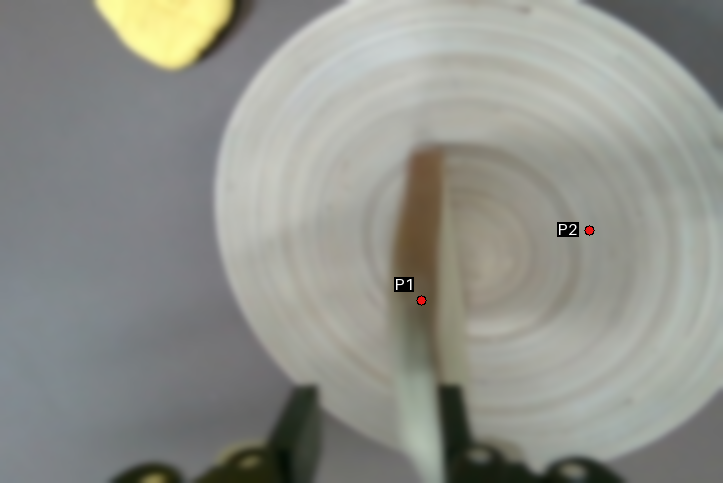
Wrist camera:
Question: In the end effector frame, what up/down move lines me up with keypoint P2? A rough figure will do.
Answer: Around 4 centimeters up, I think.

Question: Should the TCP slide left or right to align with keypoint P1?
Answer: From what I can see, right.

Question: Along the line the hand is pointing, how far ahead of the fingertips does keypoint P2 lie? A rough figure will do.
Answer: Still 13 centimeters.

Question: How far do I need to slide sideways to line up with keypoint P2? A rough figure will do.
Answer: Roughly 11 centimeters to the right.

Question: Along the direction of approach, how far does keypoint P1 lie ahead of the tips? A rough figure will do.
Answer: 2 centimeters forward.

